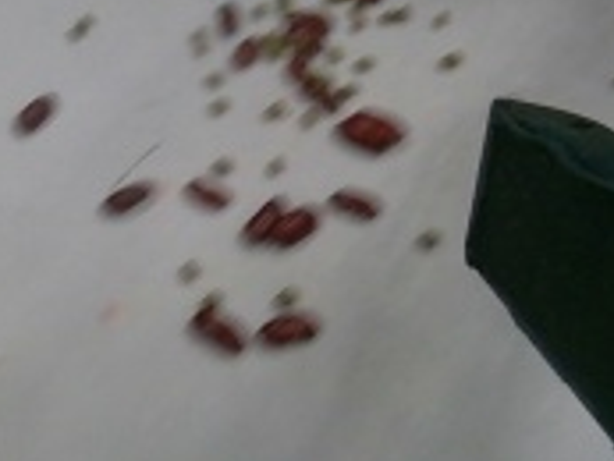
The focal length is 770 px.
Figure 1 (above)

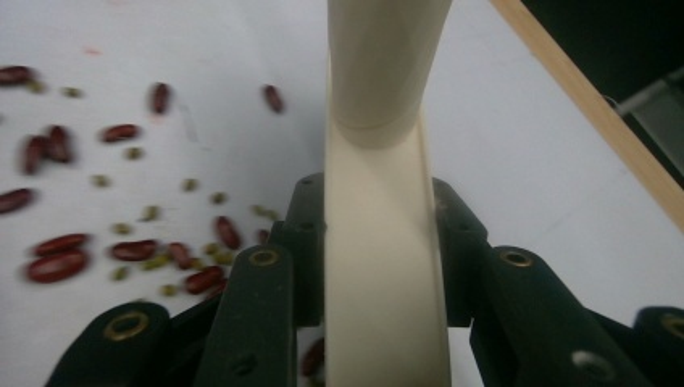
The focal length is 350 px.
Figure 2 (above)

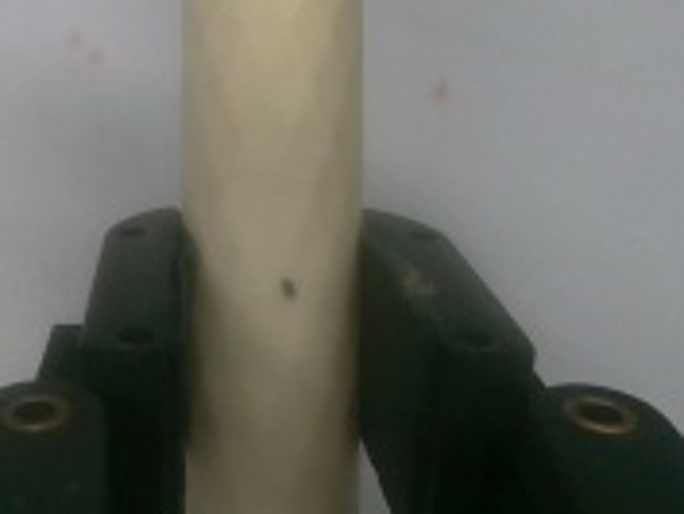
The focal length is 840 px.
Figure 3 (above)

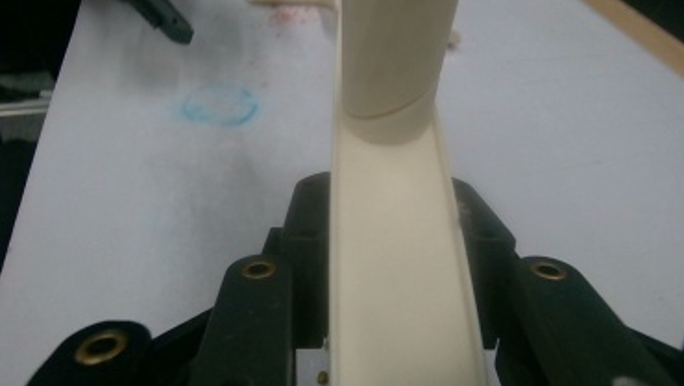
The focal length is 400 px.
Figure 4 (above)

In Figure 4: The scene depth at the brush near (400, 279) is 77 mm.
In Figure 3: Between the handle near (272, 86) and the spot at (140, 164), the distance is 72 mm.
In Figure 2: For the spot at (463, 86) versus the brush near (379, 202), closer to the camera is the brush near (379, 202).
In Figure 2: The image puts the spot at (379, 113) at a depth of 91 mm.
